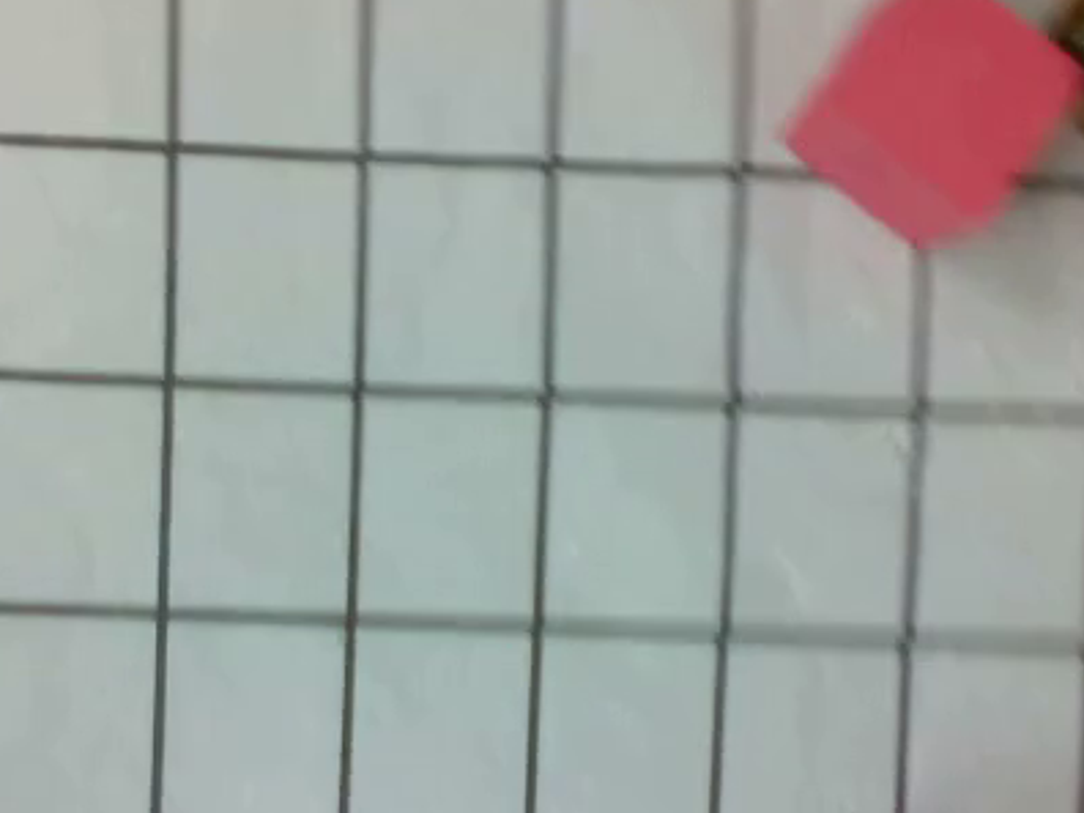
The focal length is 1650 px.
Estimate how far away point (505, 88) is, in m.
0.361
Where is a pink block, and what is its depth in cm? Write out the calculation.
Pixel: (945, 97)
Opposite edges: (849, 44), (1021, 170)
Span in the image = sqrt((1021 - 849)**2 + (170 - 44)**2) = 213 px
True span ~ 4.2 cm
Distance from the camera = focal length * true span / span in the image = 1650 * 4.2 / 213 = 32.5 cm
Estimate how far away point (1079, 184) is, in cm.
36.4
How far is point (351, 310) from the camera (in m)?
0.364
